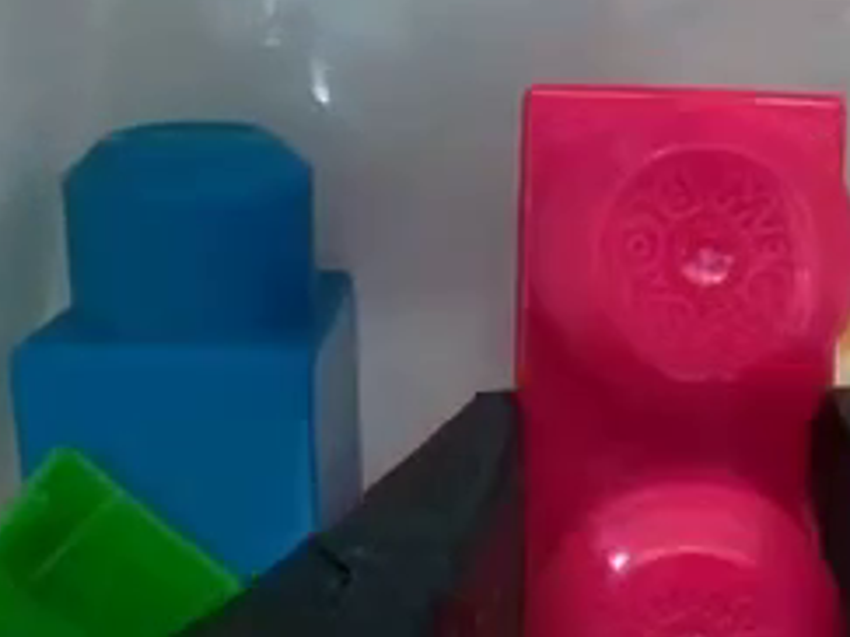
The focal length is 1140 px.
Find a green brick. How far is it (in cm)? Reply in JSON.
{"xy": [47, 582], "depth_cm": 11.0}
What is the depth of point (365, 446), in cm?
15.6
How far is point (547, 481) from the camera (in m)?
0.10
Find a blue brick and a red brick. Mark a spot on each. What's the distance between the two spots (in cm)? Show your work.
Blue brick: pixel (187, 351), depth ≈ 11.5 cm
Red brick: pixel (676, 407), depth ≈ 9.7 cm
Gap in the image plane ≈ 4.8 cm
Depth gap = 11.5 - 9.7 = 1.8 cm
Total distance = √(gap in the image plane² + depth gap²) = √(4.8² + 1.8²) = 5.1 cm
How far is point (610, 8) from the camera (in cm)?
14.3
